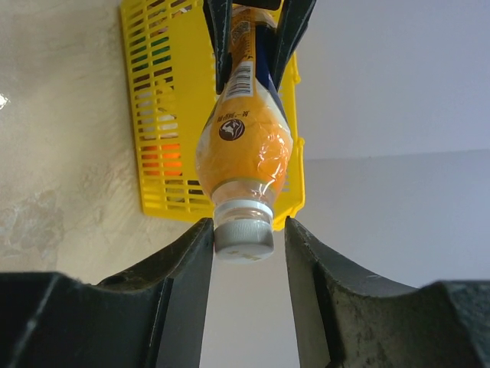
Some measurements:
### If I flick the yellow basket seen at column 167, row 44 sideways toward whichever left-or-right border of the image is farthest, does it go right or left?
right

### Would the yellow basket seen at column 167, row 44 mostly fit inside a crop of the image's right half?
no

